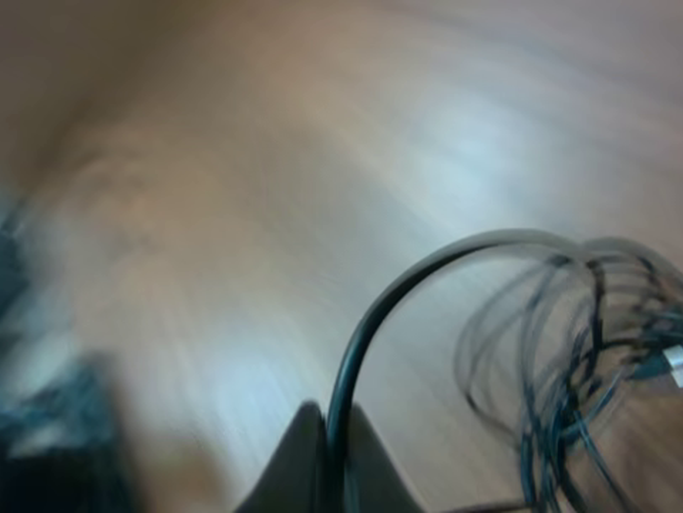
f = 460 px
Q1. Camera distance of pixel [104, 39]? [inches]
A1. 26.9 in

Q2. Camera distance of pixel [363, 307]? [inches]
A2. 14.0 in

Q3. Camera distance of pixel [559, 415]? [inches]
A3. 10.2 in

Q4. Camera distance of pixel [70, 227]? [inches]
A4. 27.5 in

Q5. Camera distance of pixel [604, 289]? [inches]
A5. 10.5 in

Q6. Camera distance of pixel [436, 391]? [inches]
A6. 11.9 in

